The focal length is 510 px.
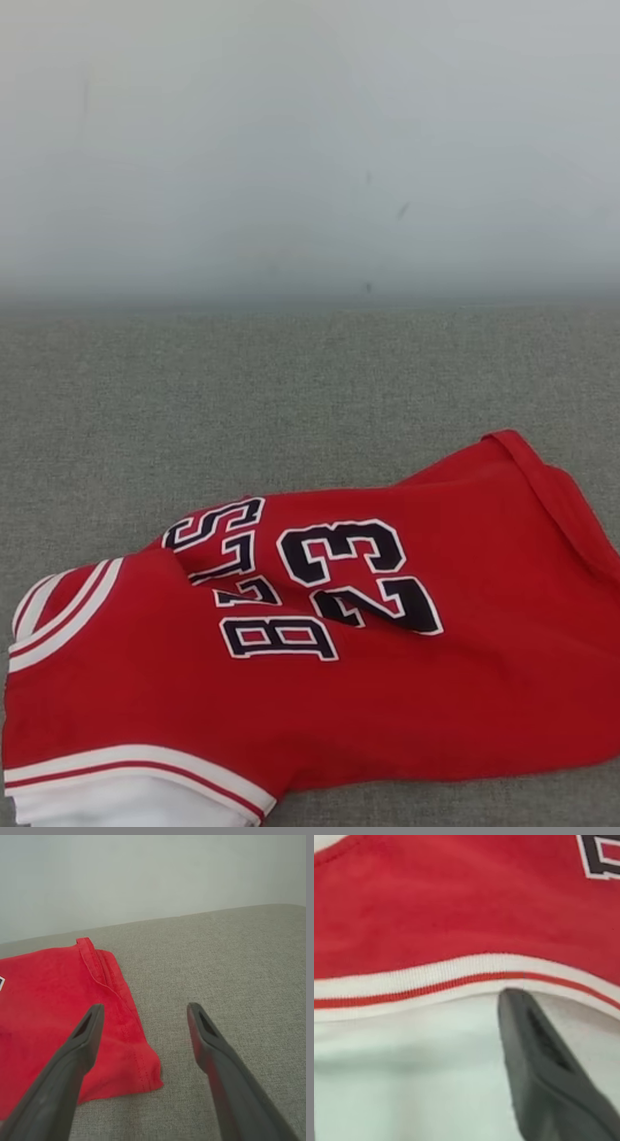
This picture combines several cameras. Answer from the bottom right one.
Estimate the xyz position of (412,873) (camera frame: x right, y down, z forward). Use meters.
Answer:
(-0.020, -0.042, 0.183)

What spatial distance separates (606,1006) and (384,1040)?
0.233 ft

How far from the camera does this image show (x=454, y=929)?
6.99 inches

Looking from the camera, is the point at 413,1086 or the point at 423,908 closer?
the point at 413,1086

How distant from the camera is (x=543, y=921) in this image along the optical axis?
0.190 meters

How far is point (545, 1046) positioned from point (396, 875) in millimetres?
111

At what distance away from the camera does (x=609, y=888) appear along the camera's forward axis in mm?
221

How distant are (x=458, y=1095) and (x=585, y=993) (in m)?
0.053

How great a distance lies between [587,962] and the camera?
182 mm

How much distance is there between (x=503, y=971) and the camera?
169mm

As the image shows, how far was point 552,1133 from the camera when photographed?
81 millimetres

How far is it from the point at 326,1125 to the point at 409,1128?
23mm

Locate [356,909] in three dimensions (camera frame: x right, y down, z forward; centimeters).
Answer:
(-3.9, -2.7, 17.3)

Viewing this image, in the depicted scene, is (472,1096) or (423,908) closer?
(472,1096)

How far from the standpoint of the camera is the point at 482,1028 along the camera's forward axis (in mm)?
159

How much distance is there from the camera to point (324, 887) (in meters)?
0.176

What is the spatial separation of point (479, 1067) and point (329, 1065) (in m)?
0.045

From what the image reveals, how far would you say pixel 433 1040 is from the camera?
156 millimetres

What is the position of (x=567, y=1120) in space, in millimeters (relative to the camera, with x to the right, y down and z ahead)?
(14, 19, 78)
